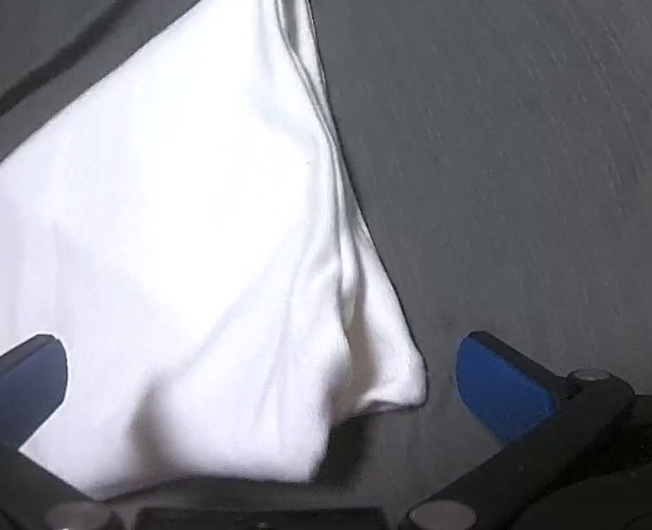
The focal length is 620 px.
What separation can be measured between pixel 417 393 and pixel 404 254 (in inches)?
1.58

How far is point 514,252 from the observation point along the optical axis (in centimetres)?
15.8

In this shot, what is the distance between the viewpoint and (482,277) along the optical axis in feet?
0.532

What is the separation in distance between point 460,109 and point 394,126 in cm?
2.2

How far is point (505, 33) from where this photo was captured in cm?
16.8

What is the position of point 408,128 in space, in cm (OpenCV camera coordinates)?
(2.5, -4.1, 18.5)

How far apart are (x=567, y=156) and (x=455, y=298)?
1.88 inches

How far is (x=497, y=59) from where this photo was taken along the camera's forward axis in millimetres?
169

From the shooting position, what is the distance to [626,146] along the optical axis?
143 millimetres

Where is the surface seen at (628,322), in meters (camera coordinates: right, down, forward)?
(0.072, 0.015, 0.137)

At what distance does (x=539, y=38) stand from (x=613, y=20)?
0.023 m

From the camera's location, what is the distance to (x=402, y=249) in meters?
0.179

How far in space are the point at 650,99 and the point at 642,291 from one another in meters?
0.048

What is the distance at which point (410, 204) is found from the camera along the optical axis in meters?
0.180

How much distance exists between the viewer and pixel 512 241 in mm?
159

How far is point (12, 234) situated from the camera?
0.273 m

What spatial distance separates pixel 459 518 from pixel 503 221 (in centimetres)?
11.0

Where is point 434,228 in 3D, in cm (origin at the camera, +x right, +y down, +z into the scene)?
(3.1, -1.0, 17.4)
